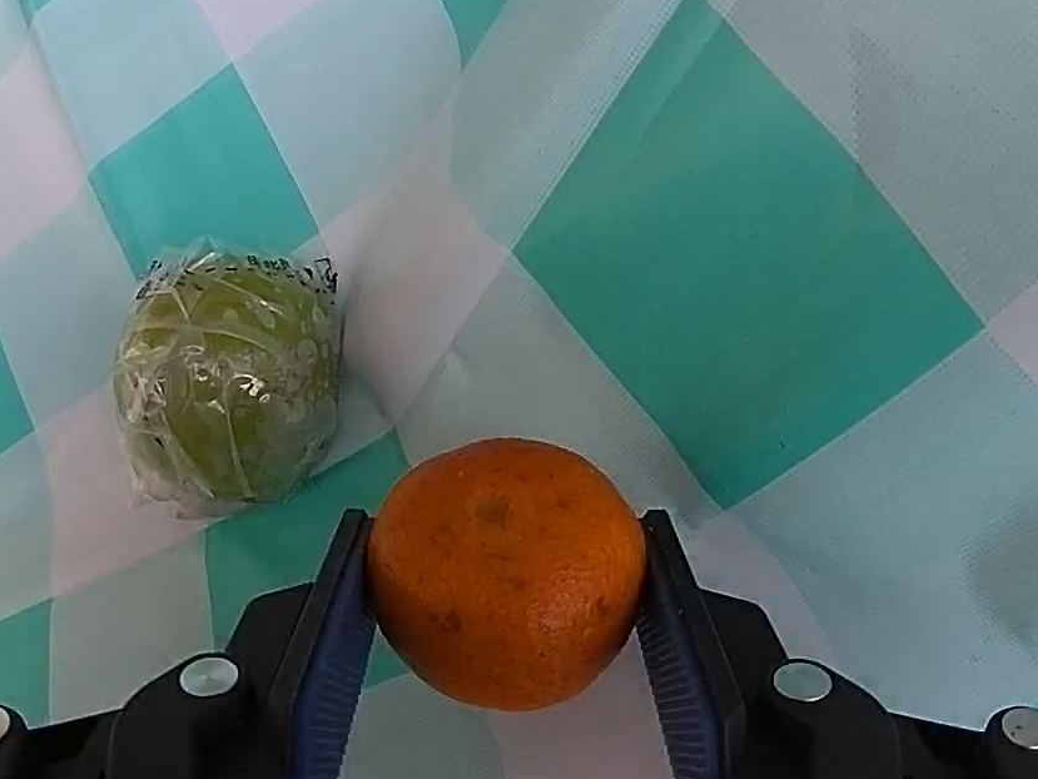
(1) I need the width of the small round orange fruit at <501, 550>. Report lengths in millimetres.
Solution: ~38 mm
(2) What distance is the small round orange fruit at <501, 550> from the camera at in millimetres?
Solution: ~99 mm
